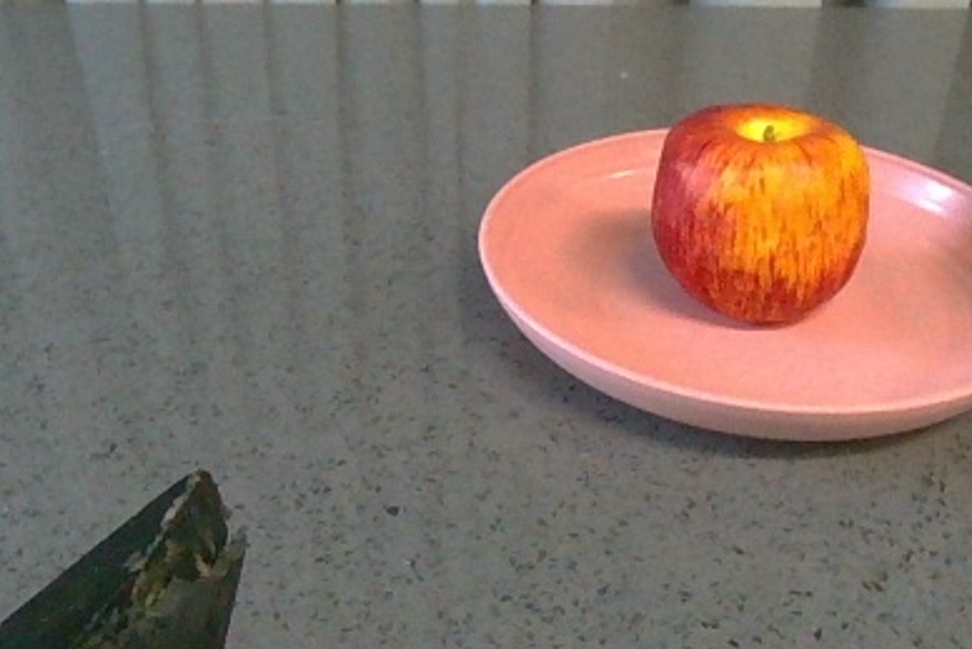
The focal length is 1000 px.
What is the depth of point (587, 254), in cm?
37.5
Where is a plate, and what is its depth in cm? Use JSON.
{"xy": [589, 311], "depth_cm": 34.3}
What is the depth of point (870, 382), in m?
0.310
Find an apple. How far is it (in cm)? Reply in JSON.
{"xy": [762, 214], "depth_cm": 30.2}
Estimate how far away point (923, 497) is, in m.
0.271
